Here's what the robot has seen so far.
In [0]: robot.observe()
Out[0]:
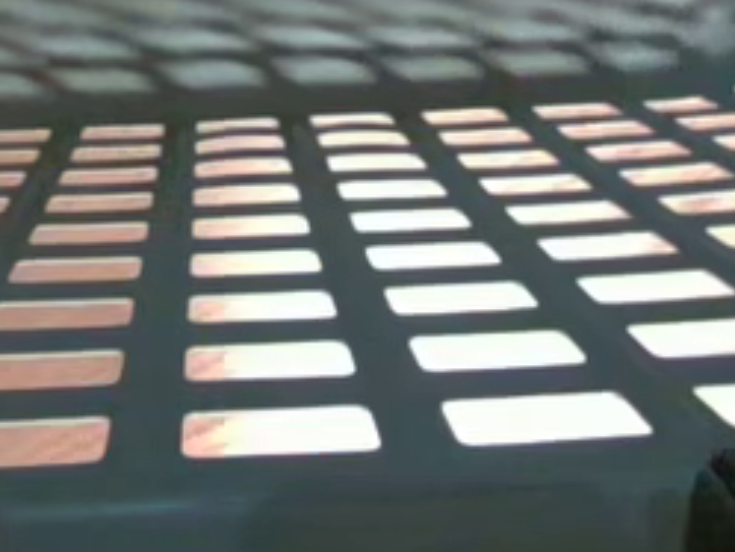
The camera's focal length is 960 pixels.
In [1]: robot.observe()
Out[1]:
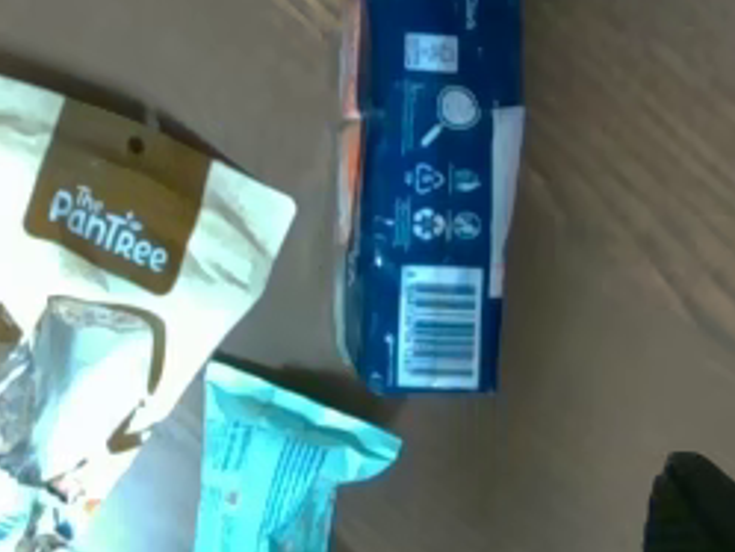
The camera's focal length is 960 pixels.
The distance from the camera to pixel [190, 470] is 43 cm.
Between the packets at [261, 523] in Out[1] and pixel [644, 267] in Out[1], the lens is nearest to the packets at [261, 523] in Out[1].
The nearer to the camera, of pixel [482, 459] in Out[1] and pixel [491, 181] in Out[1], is pixel [491, 181] in Out[1].
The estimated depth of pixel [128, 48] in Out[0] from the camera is 30 cm.
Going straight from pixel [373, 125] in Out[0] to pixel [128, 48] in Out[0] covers 9 cm.
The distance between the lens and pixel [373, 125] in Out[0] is 30 cm.
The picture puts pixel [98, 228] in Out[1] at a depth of 37 cm.
